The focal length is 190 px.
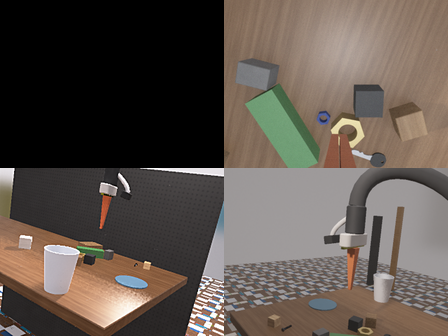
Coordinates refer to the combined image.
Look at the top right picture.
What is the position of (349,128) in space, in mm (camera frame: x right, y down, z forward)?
(19, 63, 272)

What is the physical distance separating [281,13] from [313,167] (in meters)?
0.22

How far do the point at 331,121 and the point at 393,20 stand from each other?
0.15 meters

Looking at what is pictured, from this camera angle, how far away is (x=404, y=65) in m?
0.25

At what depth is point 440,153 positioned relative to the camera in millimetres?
280

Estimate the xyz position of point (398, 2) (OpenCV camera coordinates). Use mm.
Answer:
(75, -98, 233)

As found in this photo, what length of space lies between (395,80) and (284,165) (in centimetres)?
20.0

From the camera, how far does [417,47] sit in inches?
9.64

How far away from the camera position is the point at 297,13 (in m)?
0.24

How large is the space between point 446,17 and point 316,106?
197 mm

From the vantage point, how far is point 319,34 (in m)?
0.24

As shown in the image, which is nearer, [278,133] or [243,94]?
[278,133]

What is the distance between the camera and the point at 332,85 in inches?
10.14

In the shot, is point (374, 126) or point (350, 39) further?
point (374, 126)

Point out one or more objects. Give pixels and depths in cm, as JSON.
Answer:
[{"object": "key", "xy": [372, 158], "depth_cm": 27.9}, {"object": "nut", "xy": [349, 120], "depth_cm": 24.7}, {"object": "cube", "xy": [408, 121], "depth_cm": 23.3}, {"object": "block", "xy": [368, 101], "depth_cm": 22.8}]

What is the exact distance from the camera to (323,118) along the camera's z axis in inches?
10.58

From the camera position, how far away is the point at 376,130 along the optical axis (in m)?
0.27

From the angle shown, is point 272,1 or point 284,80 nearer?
point 272,1
